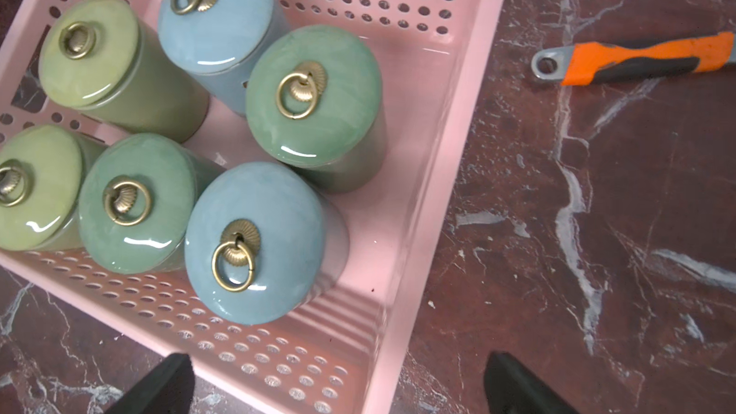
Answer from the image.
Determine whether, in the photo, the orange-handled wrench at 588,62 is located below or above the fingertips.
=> In the photo, the orange-handled wrench at 588,62 is above the fingertips.
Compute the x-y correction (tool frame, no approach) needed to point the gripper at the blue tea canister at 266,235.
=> Move the gripper 1.4 in to the left and 0.0 in up.
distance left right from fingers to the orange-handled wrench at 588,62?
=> Should be 6.8 in to the right.
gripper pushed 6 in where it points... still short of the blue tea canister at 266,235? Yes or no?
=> no
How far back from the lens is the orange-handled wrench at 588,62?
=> Somewhere near 8.5 in.
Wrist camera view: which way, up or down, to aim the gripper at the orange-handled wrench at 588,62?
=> I'd say up.
